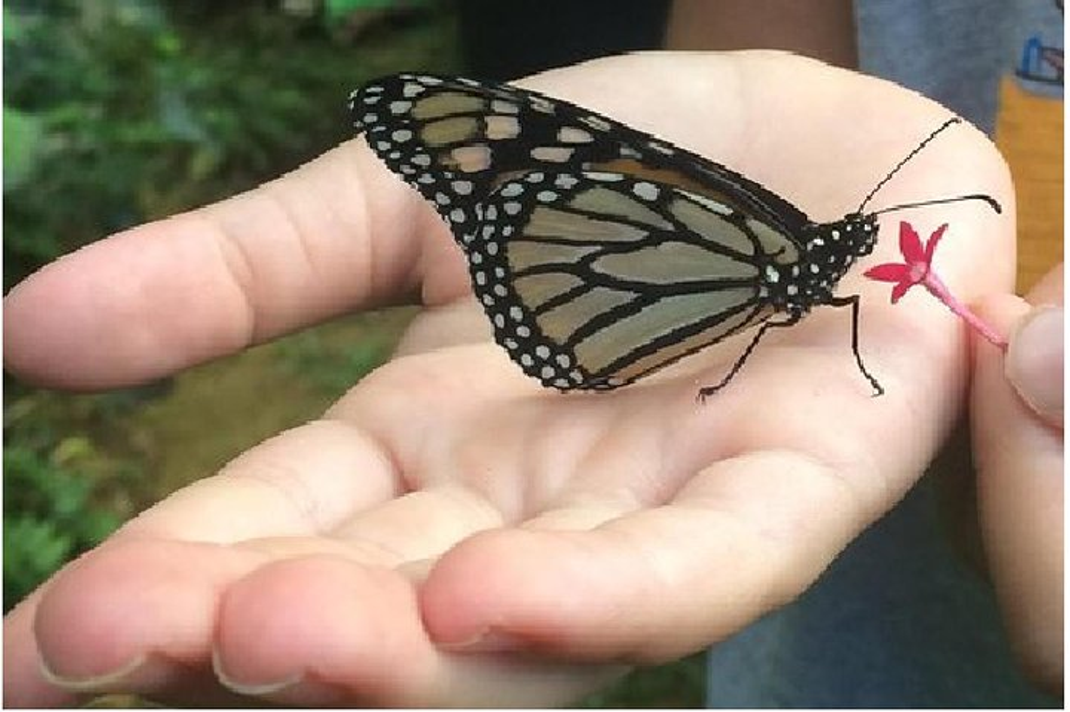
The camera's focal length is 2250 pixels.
How much distance separates the camera from the spot at pixel (568, 357), in cm?
About 24.2 cm

Is the butterfly at (608, 229) nearer than 40 cm to the camera or not? (Y/N)
Y

Is the spot at pixel (724, 259) farther from the camera than the spot at pixel (929, 532)? (Y/N)
N

Distance, the spot at pixel (568, 357) to the butterfly at (608, 229), in cm?
About 1.5 cm

please estimate depth for the spot at pixel (994, 43)
Measure in cm.
About 28.7 cm

How far would I have to move to get from the spot at pixel (994, 43) to the spot at pixel (724, 259) in a straight line, in cm?
About 6.5 cm

